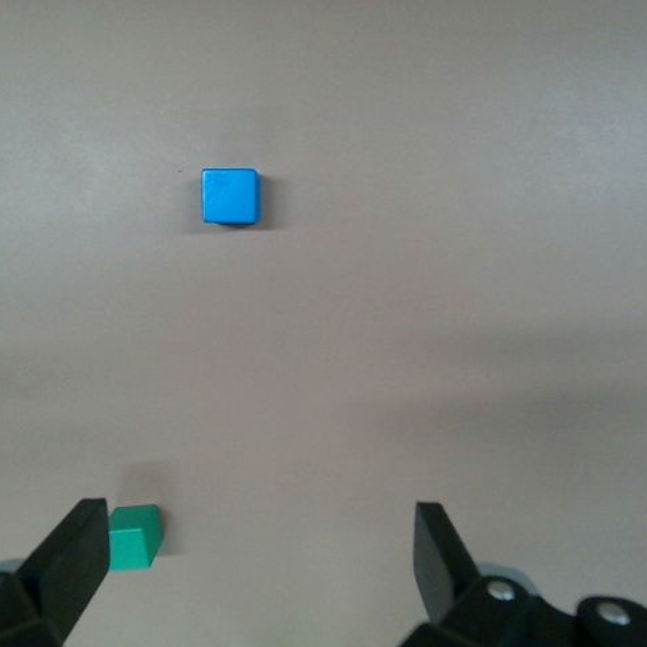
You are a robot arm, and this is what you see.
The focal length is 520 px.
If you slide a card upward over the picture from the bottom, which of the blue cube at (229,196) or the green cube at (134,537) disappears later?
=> the blue cube
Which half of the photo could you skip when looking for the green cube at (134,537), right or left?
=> right
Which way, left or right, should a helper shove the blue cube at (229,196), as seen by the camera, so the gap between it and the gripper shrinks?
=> right
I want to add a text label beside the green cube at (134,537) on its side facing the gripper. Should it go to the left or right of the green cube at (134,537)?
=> right
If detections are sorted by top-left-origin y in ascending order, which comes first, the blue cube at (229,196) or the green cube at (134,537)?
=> the blue cube
